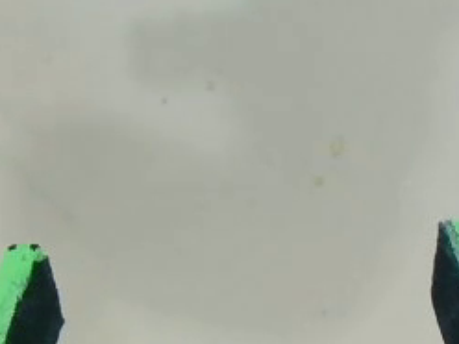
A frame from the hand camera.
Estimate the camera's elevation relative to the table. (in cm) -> 34.4
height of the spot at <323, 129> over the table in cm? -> 0.0
